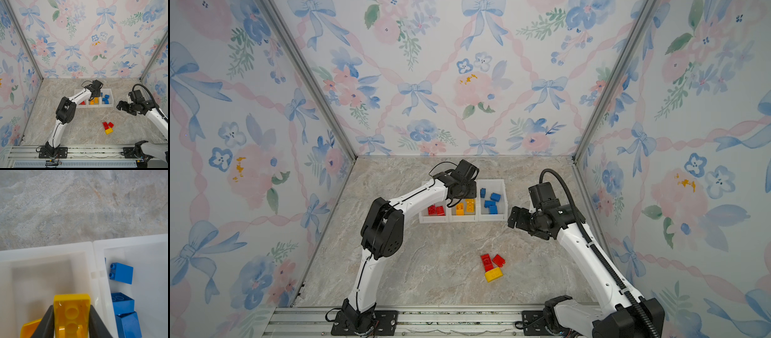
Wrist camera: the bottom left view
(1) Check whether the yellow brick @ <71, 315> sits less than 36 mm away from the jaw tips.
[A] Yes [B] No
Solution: A
